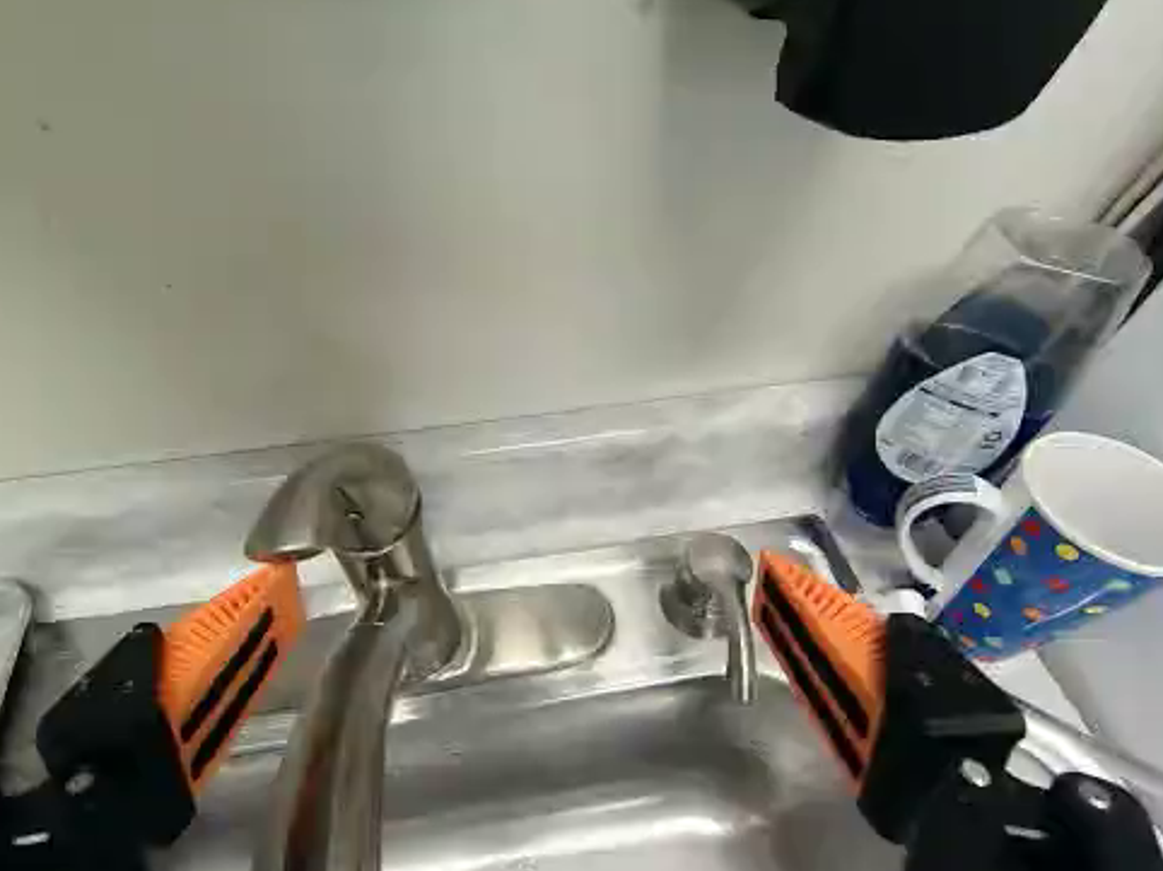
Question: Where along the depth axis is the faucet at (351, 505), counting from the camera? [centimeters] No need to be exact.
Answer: 25 cm

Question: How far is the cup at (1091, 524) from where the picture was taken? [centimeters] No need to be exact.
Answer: 28 cm

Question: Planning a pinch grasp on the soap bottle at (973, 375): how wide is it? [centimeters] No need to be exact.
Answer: 9 cm

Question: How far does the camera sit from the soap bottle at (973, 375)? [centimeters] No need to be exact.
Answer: 31 cm

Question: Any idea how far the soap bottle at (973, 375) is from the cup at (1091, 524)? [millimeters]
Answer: 92 mm

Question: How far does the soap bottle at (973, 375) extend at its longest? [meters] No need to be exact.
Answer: 0.21 m

